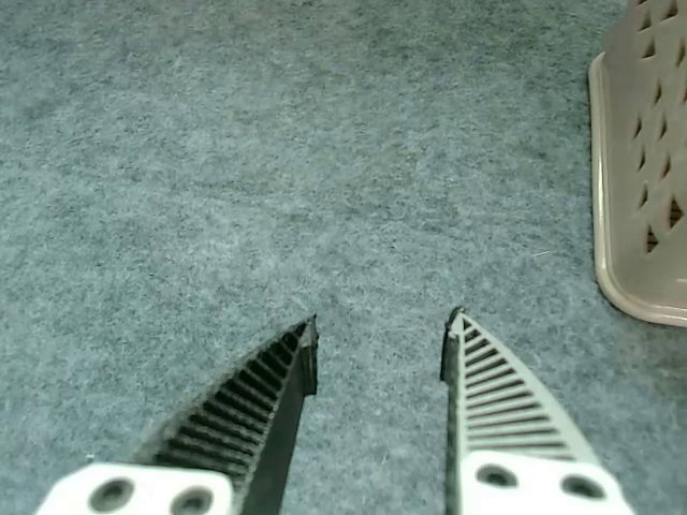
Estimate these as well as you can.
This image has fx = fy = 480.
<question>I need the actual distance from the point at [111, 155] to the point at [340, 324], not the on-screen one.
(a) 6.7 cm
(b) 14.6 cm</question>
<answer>b</answer>
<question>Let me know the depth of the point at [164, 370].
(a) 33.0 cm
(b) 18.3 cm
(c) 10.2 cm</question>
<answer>b</answer>
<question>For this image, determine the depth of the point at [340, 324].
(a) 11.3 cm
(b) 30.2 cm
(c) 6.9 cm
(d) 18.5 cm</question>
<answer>d</answer>
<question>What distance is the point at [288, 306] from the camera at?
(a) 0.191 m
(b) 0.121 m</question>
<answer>a</answer>
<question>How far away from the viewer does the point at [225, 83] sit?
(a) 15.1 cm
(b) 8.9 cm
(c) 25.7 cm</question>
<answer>c</answer>
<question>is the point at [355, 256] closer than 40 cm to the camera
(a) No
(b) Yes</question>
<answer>b</answer>
